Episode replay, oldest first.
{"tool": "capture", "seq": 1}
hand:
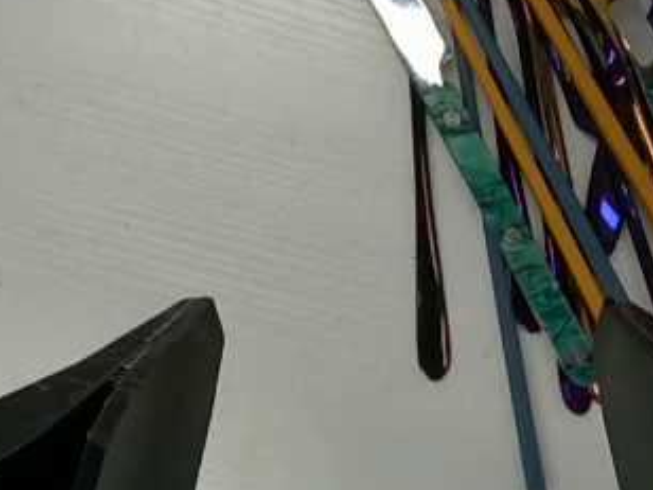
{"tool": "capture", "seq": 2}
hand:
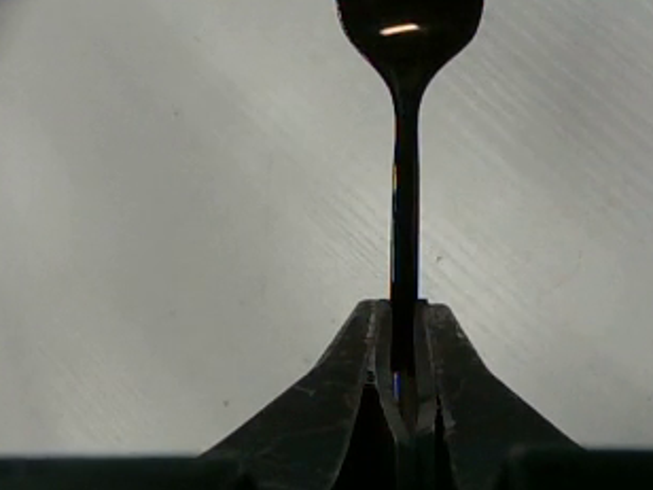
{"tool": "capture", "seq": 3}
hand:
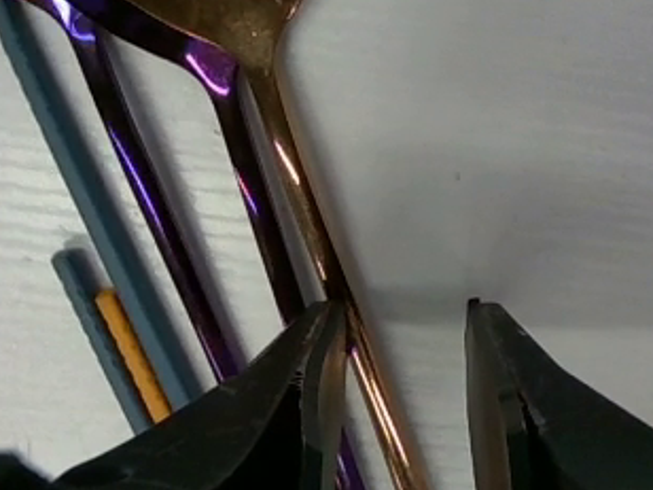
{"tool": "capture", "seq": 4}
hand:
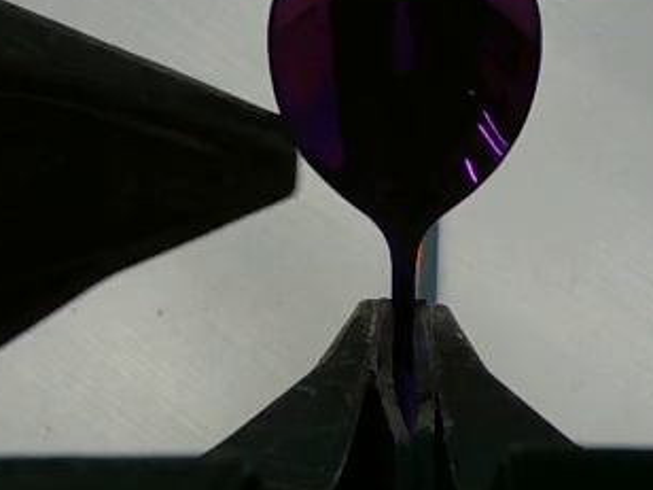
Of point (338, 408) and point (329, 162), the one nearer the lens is point (338, 408).
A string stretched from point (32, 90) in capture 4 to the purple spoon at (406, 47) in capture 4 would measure 55 mm.
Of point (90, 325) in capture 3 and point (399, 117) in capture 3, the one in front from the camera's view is point (399, 117) in capture 3.
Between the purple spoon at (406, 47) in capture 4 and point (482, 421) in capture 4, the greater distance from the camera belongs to the purple spoon at (406, 47) in capture 4.
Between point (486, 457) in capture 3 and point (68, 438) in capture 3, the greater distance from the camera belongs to point (68, 438) in capture 3.
